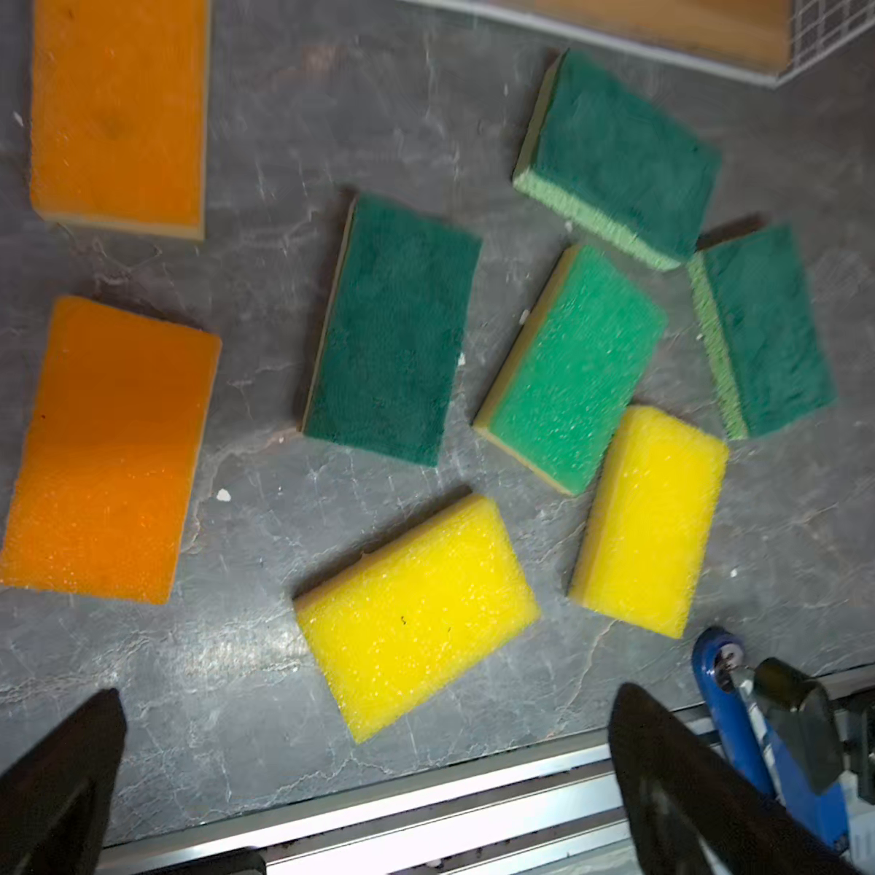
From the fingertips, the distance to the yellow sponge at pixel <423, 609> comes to 6.3 inches.
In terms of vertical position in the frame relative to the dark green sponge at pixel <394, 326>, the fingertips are further down.
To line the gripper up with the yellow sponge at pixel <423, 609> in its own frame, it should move 1.2 inches right and 3.8 inches down.
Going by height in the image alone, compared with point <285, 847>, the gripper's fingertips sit higher.
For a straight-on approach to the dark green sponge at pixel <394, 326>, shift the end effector 0.7 inches right and 0.9 inches up.
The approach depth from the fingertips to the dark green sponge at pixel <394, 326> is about 7.1 inches.
